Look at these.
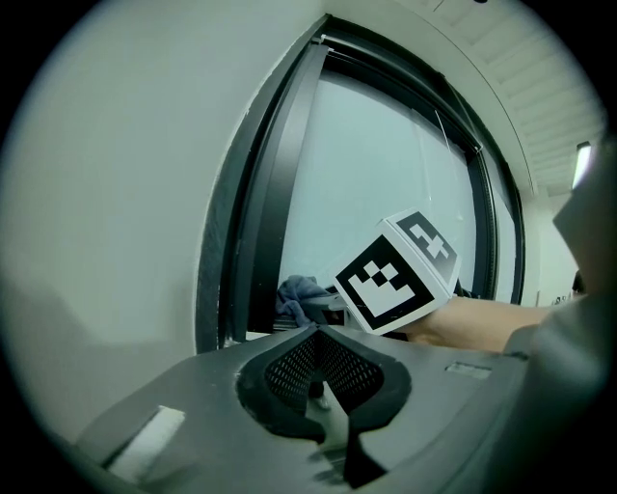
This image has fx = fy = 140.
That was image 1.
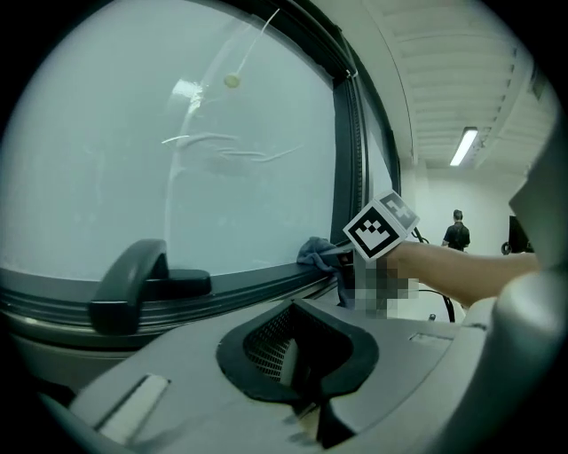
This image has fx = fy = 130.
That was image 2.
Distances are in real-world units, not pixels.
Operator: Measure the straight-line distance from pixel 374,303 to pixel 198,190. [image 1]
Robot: approximately 20.0 centimeters
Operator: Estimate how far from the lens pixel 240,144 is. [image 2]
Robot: approximately 18.5 centimeters
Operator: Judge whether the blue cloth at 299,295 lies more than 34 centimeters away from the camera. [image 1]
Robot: nope
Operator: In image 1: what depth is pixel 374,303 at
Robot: approximately 8.9 centimeters
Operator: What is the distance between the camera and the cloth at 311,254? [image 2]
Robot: approximately 28.7 centimeters
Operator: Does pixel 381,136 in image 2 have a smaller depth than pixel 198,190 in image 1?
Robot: nope
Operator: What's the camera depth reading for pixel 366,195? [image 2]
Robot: approximately 32.8 centimeters
